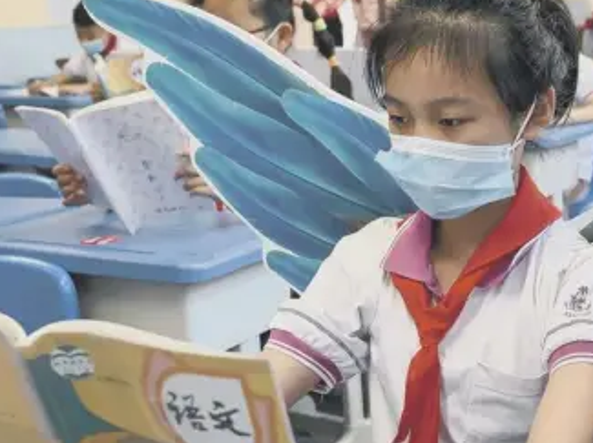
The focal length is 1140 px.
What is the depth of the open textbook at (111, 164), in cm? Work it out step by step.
Endpoints: (24, 106), (135, 233)
Actual span ≈ 32.3 cm
Apparent span = √((135 − 24)² + (233 − 106)²) = 169 px
Distance from the camera = focal length × actual span ÷ apparent span = 1140 × 32.3 ÷ 169 = 217.9 cm
